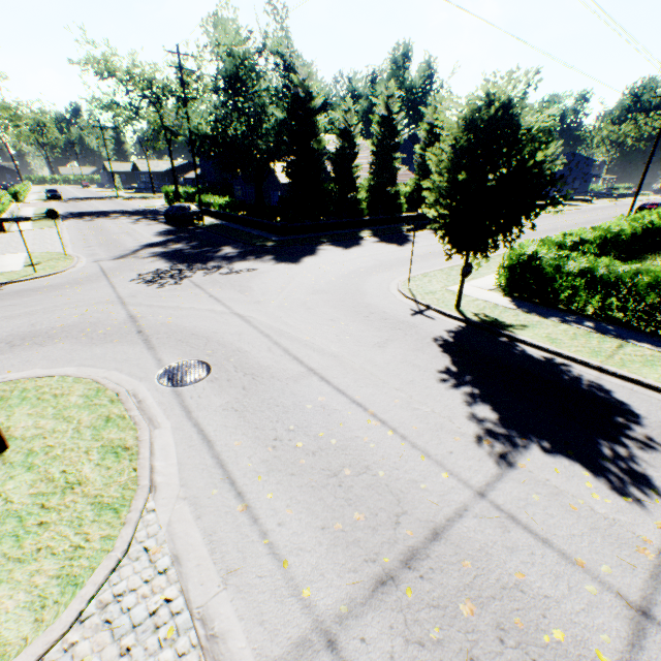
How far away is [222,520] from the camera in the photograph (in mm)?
4277

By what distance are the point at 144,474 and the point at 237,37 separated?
26.5 m

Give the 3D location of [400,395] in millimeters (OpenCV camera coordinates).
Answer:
(1430, 1324, 6777)

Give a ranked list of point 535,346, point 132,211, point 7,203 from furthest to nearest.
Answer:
point 132,211
point 7,203
point 535,346

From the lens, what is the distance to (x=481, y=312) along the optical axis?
35.2 feet

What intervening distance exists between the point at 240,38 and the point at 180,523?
1070 inches

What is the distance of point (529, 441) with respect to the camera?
5.63 meters

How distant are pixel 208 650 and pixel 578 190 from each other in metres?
103

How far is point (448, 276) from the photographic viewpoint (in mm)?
14586

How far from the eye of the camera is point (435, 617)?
132 inches

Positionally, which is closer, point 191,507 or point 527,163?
point 191,507

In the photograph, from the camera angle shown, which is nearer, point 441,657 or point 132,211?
point 441,657

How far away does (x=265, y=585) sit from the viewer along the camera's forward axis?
3.60m

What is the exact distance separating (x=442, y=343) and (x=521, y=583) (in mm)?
5902

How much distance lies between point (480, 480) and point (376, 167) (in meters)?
29.2

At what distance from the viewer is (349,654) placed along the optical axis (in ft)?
10.1

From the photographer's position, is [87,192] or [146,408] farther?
[87,192]

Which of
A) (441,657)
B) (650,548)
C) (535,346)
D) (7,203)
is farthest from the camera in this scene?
(7,203)

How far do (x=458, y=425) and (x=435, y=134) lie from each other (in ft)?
110

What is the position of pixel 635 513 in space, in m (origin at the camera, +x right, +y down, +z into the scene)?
(4.10, 2.46, 4.44)

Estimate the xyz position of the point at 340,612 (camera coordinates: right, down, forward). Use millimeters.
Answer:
(100, 2888, 3379)

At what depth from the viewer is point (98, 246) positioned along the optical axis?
20094 mm

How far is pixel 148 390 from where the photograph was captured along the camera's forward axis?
681 centimetres
